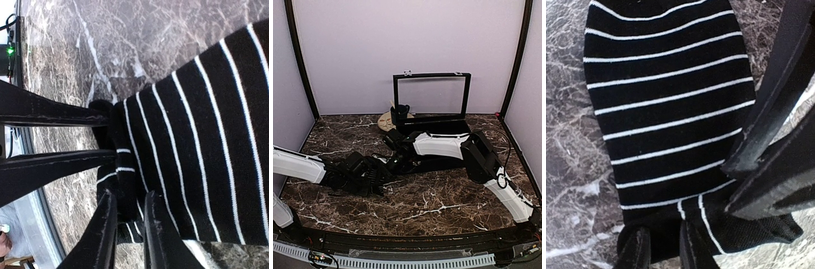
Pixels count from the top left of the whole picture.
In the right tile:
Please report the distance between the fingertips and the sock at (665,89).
around 0.064 metres
